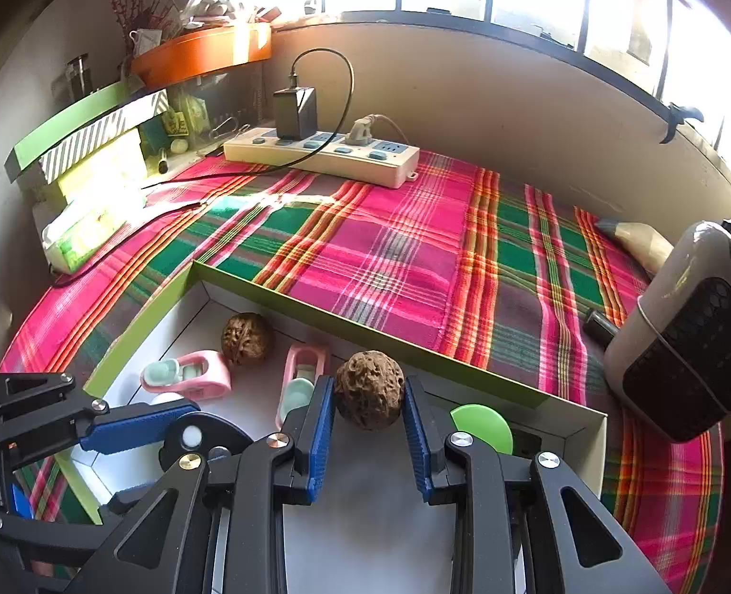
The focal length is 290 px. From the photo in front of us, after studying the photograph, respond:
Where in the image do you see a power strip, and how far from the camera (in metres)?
(320, 156), 0.290 metres

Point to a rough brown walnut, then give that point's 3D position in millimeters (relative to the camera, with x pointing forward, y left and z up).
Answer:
(370, 390), at (100, -2, -33)

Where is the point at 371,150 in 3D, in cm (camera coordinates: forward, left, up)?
(29.0, -0.7, 15.9)

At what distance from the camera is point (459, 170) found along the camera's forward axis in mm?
330

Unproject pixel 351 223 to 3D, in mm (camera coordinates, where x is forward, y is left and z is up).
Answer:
(233, 11, 60)

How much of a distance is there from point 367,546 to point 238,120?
59.9 centimetres

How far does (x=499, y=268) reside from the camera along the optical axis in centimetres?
20.8

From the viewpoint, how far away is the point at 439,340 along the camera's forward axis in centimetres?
16.5

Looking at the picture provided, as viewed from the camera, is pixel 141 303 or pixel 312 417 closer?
pixel 312 417

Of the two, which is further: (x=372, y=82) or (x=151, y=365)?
(x=372, y=82)

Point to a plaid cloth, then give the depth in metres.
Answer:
(391, 249), 0.212 metres

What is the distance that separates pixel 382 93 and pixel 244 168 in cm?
25.1

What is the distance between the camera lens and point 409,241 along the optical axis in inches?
8.54

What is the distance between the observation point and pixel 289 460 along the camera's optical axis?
0.235 ft

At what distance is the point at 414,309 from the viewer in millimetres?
180

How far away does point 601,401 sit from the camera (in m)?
0.13

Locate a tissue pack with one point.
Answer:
[92, 225]

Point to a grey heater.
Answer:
(686, 334)

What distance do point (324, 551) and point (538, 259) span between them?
0.851ft

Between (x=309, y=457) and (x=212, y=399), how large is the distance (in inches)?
3.54

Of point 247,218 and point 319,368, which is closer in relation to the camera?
point 319,368

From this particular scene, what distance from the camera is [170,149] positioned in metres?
0.39
